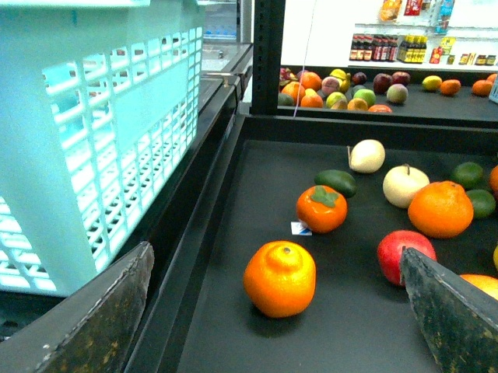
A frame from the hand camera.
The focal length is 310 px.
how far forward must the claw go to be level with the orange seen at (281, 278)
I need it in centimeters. 21.6 cm.
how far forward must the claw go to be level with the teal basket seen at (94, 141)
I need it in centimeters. 12.4 cm.
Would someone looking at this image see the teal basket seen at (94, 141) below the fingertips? No.
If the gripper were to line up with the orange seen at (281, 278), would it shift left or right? Right.
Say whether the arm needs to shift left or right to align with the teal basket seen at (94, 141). Left.
